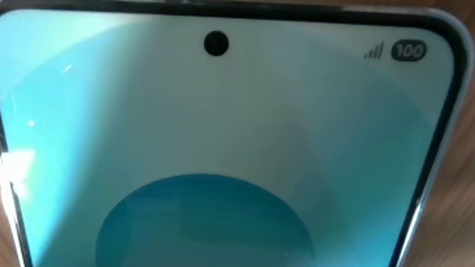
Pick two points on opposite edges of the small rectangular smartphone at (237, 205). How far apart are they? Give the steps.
True size ≈ 7.3 cm
Edges: (4, 205), (422, 205)
Size in pixels = 422 - 4 = 418 px
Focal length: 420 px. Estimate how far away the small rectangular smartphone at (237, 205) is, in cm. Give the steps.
Depth = focal length · true size / size in pixels = 420 · 7.3 / 418 = 7.3 cm
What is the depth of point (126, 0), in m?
0.059
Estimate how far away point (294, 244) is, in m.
0.076
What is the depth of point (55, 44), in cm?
6.2
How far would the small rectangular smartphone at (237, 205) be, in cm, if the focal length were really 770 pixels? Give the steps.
Depth = focal length · true size / size in pixels = 770 · 7.3 / 418 = 13.4 cm
